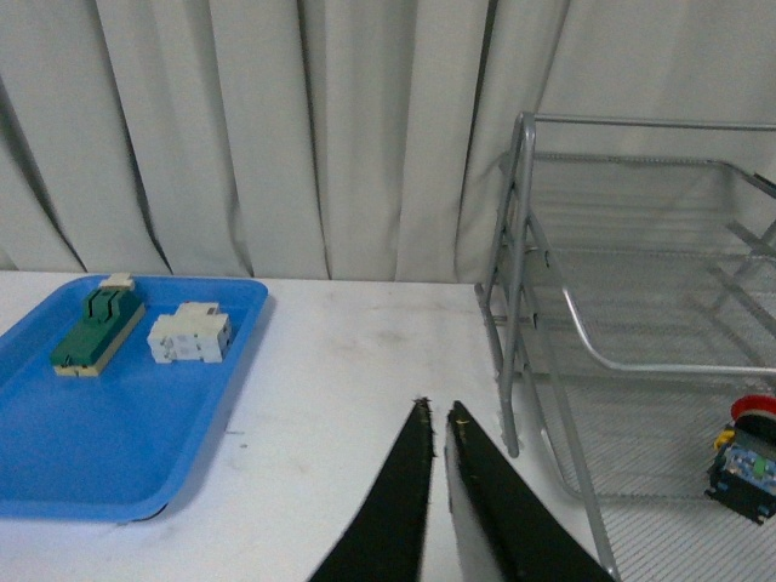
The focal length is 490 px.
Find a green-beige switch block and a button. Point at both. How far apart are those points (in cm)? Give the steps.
Green-beige switch block: pixel (96, 329), depth ≈ 53.0 cm
Button: pixel (746, 456), depth ≈ 28.6 cm
Gap in the image plane ≈ 53.9 cm
Depth gap = 53.0 − 28.6 = 24.4 cm
Distance = √(gap in the image plane² + depth gap²) = √(53.9² + 24.4²) = 59.2 cm
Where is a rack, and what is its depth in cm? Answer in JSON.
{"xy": [520, 279], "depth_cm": 43.5}
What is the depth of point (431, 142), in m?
0.545
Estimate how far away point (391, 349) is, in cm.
56.4
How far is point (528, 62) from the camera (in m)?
0.503
